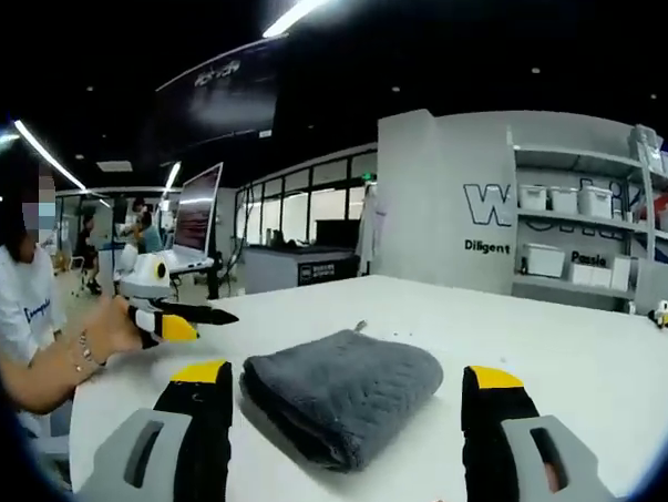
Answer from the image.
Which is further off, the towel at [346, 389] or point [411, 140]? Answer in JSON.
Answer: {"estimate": "point [411, 140]"}
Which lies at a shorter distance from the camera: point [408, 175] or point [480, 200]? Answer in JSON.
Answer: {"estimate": "point [480, 200]"}
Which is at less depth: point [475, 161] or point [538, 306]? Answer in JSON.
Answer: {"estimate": "point [538, 306]"}
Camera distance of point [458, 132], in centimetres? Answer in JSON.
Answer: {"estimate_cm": 225}
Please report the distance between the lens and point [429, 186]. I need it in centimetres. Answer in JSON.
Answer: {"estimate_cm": 253}
